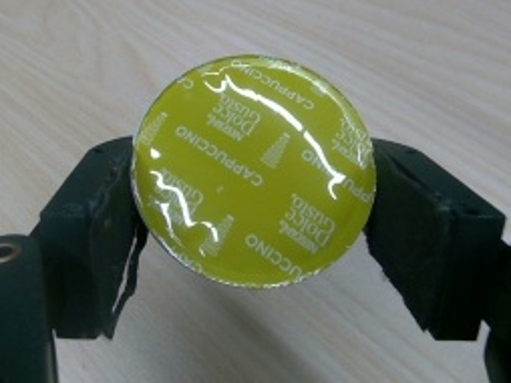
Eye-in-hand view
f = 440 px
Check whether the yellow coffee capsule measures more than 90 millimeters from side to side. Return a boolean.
False
